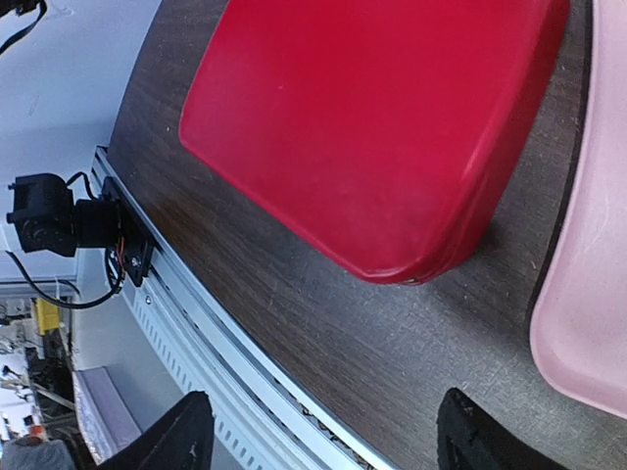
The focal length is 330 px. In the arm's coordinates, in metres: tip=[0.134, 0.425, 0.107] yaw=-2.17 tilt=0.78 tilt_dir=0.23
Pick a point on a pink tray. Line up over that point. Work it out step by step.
Pink tray: at (580, 315)
Spot straight below the gripper: (426, 342)
Error right in the picture ≈ 0.081 m
Error up in the picture ≈ 0.016 m
Picture right, in the arm's axes = (cos(yaw), sin(yaw)) = (cos(-2.17), sin(-2.17)) = (-0.564, -0.826)
Picture up, in the arm's axes = (-sin(yaw), cos(yaw)) = (0.826, -0.564)
Move = error right × picture right + error up × picture up = 0.081 × (-0.564, -0.826) + 0.016 × (0.826, -0.564) = (-0.032, -0.076) m
New position = tip + move = (0.134, 0.425) + (-0.032, -0.076) = (0.102, 0.349) m
Distance to move = √((-0.032)² + (-0.076)²) = 0.082 m
Lined up before moving (within 0.02 m)? 0.082 ≥ 0.02, so no
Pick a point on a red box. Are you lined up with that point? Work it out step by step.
Red box: at (370, 121)
Spot straight below the gripper: (426, 342)
Error right in the picture ≈ 0.007 m, after correcting for the viewing angle (in raw pixels, the point is left of the landing spot)
Error up in the picture ≈ 0.096 m
Picture right, in the arm's axes = (cos(yaw), sin(yaw)) = (cos(-2.17), sin(-2.17)) = (-0.564, -0.826)
Picture up, in the arm's axes = (-sin(yaw), cos(yaw)) = (0.826, -0.564)
Move = error right × picture right + error up × picture up = 0.007 × (-0.564, -0.826) + 0.096 × (0.826, -0.564) = (0.075, -0.060) m
New position = tip + move = (0.134, 0.425) + (0.075, -0.060) = (0.209, 0.365) m
Distance to move = √(0.075² + (-0.060)²) = 0.096 m
Lined up (within 0.02 m)? 0.096 ≥ 0.02, so no
